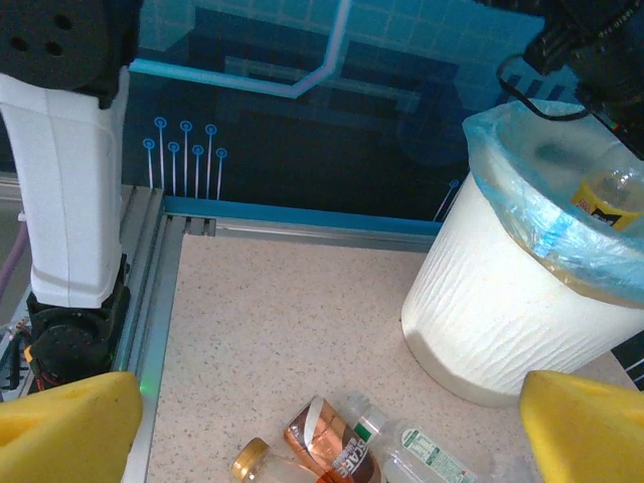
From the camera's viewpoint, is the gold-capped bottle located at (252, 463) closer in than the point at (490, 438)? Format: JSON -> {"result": true}
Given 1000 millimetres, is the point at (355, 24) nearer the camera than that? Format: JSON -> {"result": true}
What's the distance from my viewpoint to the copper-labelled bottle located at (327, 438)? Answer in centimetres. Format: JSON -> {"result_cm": 38.5}
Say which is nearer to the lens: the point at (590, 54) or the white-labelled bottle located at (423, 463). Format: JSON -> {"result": "point at (590, 54)"}
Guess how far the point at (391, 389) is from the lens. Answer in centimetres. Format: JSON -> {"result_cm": 50.5}
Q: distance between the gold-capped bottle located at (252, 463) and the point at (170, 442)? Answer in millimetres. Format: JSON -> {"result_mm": 95}
